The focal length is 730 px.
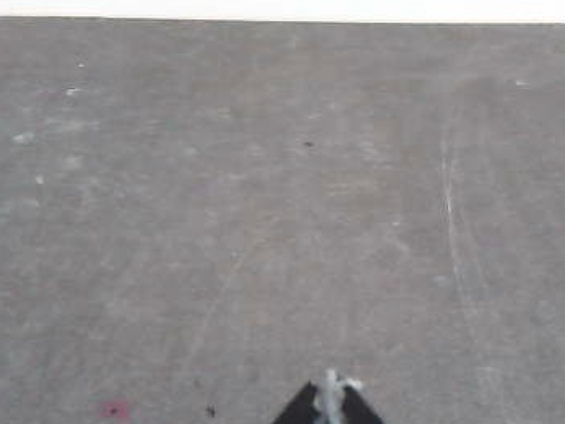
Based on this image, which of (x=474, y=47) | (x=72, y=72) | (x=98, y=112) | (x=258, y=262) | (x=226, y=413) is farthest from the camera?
(x=474, y=47)

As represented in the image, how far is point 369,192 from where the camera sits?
17.54 inches

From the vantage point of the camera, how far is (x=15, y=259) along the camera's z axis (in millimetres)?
379

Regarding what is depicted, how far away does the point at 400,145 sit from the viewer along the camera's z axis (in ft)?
1.654

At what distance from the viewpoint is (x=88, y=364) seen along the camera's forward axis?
1.024ft

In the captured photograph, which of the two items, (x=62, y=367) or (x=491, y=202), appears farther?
(x=491, y=202)

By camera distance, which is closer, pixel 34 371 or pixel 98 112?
pixel 34 371

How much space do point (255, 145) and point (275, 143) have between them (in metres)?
0.014

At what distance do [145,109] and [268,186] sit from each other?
0.472 ft

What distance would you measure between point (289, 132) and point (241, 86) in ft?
0.315

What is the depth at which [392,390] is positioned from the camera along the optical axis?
0.983 feet

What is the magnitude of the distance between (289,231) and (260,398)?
5.05 inches

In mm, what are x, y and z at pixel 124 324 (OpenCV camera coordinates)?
(-71, 51, 335)

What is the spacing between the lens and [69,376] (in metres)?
0.306

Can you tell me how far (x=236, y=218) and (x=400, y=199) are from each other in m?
0.100

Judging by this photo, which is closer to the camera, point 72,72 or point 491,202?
point 491,202

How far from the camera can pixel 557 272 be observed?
37.5 centimetres

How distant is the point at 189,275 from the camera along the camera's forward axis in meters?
0.368

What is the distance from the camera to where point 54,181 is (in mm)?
450

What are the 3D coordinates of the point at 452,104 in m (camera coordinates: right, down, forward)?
(0.133, -0.084, 0.572)

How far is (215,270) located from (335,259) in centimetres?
6.3

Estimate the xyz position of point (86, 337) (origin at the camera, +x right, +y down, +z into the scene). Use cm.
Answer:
(-8.6, 5.5, 32.7)

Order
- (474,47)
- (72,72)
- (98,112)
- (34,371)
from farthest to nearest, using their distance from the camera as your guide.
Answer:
1. (474,47)
2. (72,72)
3. (98,112)
4. (34,371)
